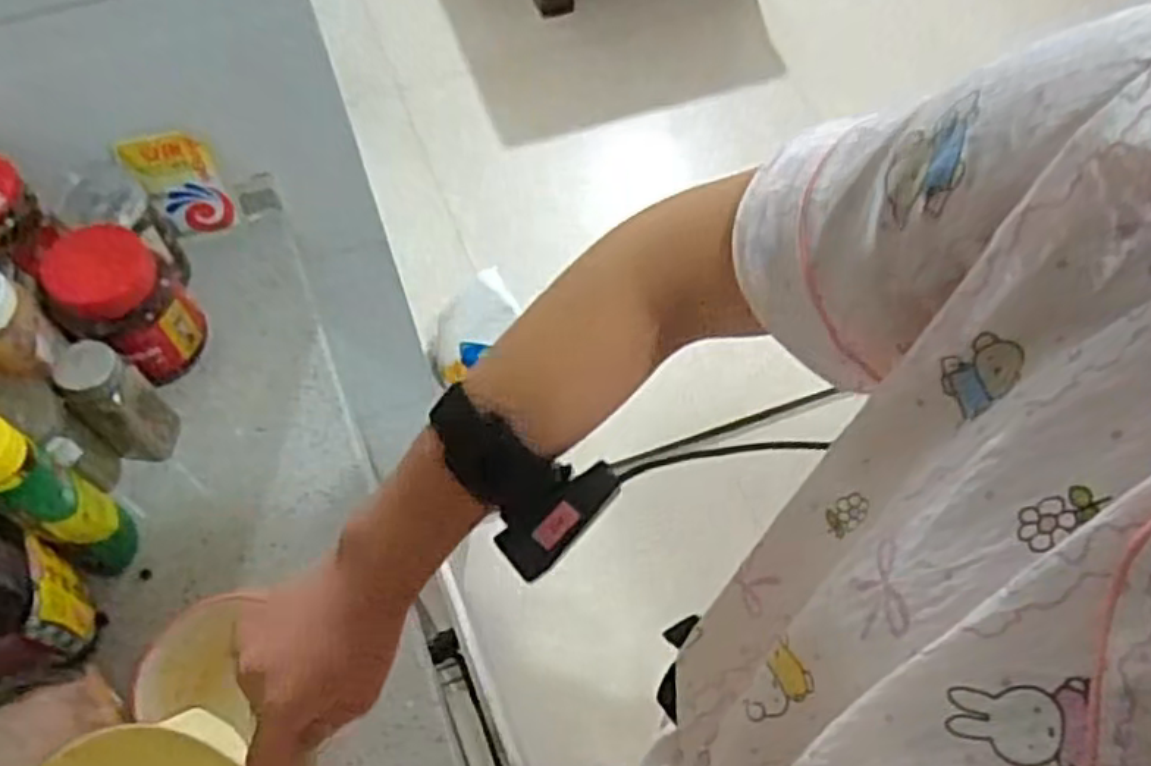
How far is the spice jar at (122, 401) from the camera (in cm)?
67.6
